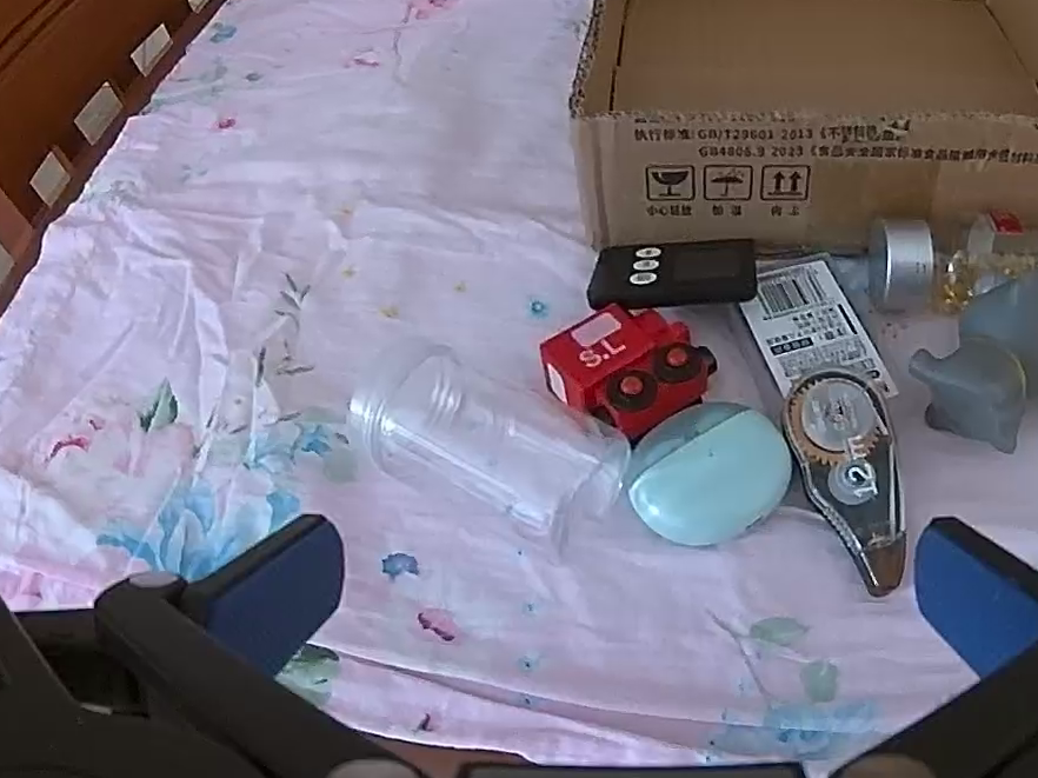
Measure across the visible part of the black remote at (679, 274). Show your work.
True span: about 6.8 cm
Opposite edges: (591, 279), (755, 270)
Span in the image = sqrt((755 - 591)^2 + (279 - 270)^2) = 164 px
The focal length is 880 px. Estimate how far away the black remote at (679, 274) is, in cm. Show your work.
Depth = focal length * true span / span in the image = 880 * 6.8 / 164 = 36.5 cm
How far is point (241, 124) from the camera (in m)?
0.480
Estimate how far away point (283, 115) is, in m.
0.483
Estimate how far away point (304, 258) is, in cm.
39.9
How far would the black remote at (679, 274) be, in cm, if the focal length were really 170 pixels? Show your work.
Depth = focal length * true span / span in the image = 170 * 6.8 / 164 = 7.0 cm
